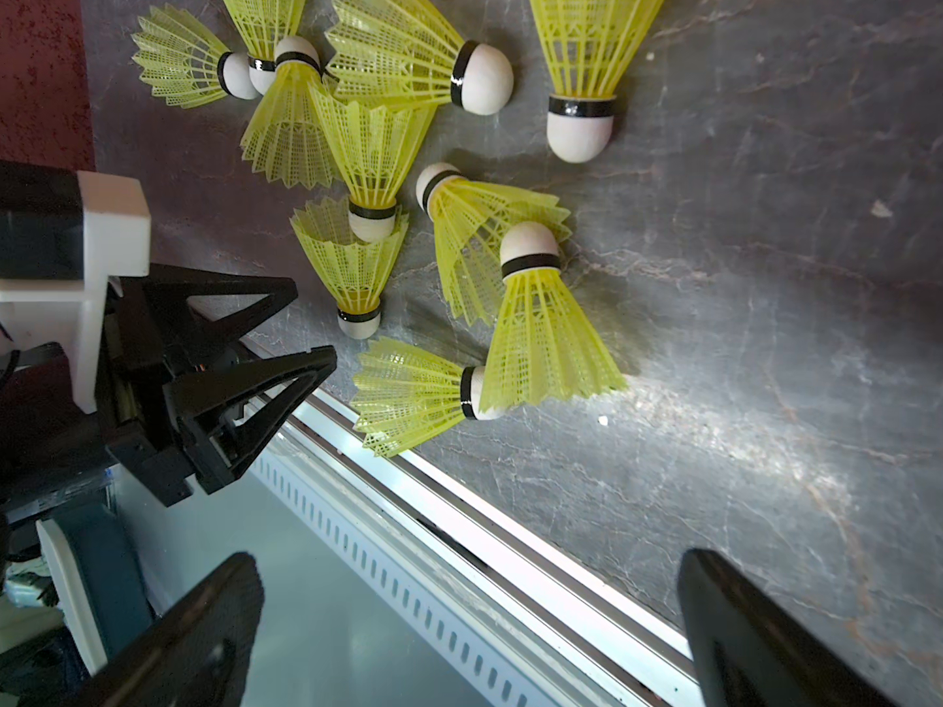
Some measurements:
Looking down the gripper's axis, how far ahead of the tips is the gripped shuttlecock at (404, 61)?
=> 0.164 m
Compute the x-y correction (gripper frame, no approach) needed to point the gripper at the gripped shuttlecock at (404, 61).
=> Left: 0.030 m, up: 0.100 m
